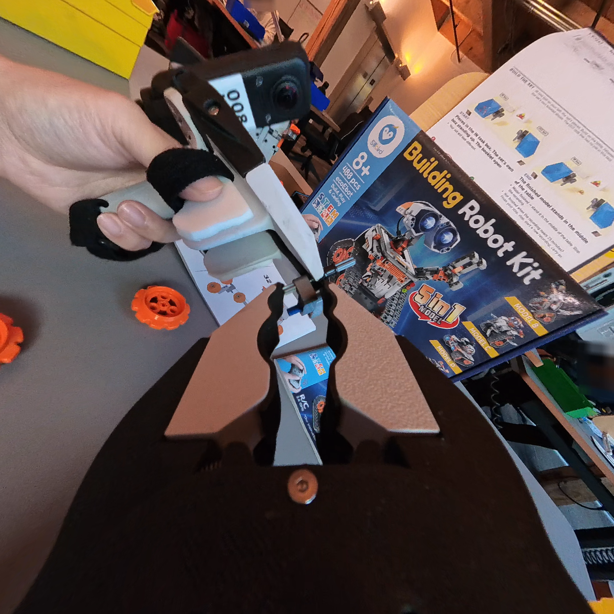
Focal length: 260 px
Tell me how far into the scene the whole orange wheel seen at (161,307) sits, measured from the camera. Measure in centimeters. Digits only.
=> 19.7
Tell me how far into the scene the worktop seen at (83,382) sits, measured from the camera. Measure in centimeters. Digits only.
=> 15.1
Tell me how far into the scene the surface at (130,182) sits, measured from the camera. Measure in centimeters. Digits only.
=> 16.6
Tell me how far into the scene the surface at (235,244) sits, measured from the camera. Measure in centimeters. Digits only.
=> 16.7
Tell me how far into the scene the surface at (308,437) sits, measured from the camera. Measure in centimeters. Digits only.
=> 22.5
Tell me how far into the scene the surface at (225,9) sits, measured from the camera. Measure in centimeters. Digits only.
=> 205.6
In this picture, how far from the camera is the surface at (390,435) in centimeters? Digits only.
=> 6.3
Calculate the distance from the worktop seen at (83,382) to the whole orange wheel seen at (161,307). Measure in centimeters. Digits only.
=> 6.7
